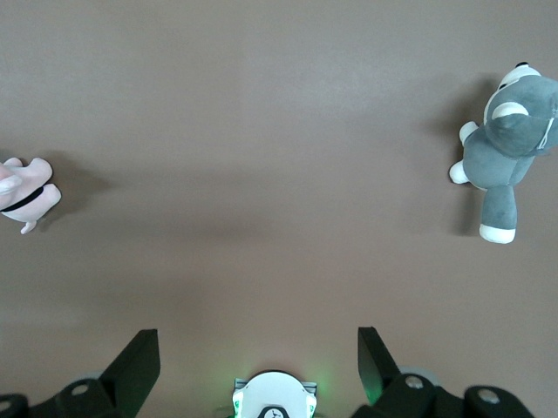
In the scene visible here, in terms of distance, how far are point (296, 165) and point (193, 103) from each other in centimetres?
21.8

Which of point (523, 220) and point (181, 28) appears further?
point (523, 220)

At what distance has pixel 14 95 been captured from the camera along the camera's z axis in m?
0.605

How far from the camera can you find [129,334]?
731 millimetres

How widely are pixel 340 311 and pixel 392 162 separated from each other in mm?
322

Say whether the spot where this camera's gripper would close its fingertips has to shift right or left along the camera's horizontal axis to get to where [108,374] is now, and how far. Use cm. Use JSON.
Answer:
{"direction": "left", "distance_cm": 4.8}

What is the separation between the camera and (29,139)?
0.625 meters

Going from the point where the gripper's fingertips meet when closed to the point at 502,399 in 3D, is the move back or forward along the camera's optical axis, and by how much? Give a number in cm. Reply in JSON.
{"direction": "back", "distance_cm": 7.1}

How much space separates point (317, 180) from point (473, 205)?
0.305 m

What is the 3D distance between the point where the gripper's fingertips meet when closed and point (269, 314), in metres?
0.571

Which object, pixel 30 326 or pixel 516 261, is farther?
pixel 30 326

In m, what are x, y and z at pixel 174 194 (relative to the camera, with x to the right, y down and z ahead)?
(-0.204, -0.030, 0.649)

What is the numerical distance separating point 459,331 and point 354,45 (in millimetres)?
613

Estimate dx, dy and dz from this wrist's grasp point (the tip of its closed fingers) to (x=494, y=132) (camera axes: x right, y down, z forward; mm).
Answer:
(326, -174, 329)

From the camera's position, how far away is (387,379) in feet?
0.370

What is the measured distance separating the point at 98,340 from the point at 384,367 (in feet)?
2.611

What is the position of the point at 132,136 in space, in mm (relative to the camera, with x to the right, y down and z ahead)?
(-274, -137, 621)

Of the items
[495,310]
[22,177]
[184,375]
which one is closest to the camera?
[22,177]

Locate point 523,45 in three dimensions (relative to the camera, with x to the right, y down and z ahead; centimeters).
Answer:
(41.3, -28.1, 57.0)

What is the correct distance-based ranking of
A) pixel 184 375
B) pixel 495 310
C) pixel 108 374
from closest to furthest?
pixel 108 374 < pixel 495 310 < pixel 184 375

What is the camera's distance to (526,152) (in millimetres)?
495

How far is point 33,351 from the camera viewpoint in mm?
746

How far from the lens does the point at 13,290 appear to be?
708 mm

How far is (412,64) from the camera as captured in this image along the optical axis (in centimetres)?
58.2

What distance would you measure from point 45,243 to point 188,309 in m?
0.318

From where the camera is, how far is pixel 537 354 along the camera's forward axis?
72.3cm
